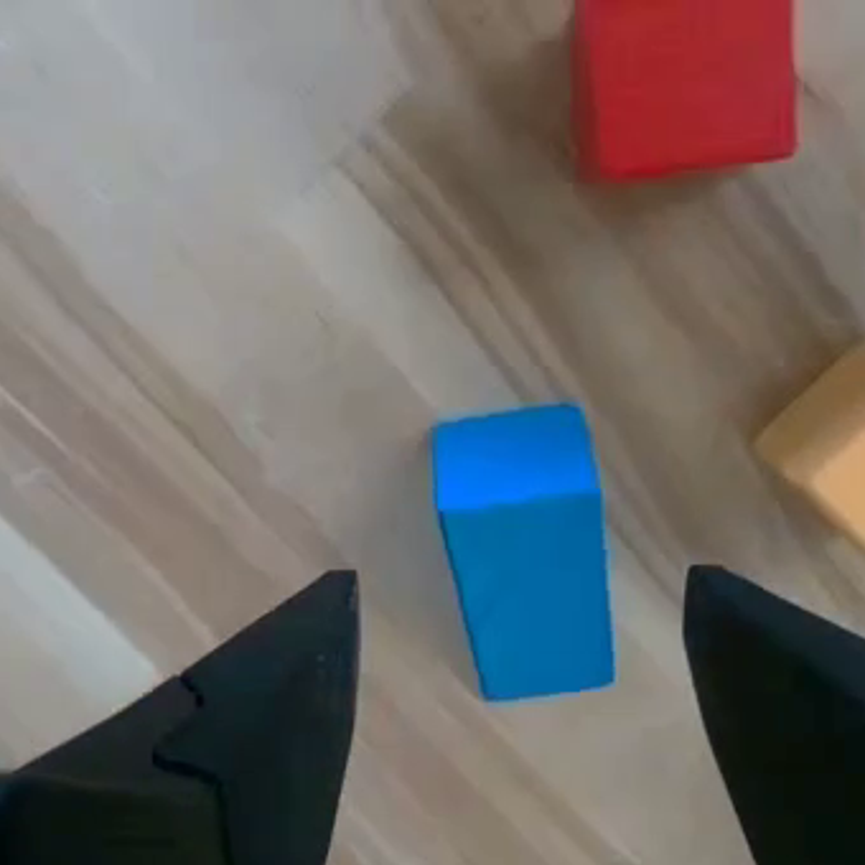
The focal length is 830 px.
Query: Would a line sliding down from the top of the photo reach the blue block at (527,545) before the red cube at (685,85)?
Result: no
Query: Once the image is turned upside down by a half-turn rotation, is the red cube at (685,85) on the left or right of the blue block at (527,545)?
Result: left
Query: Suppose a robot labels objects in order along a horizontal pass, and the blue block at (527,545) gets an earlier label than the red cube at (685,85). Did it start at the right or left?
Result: left
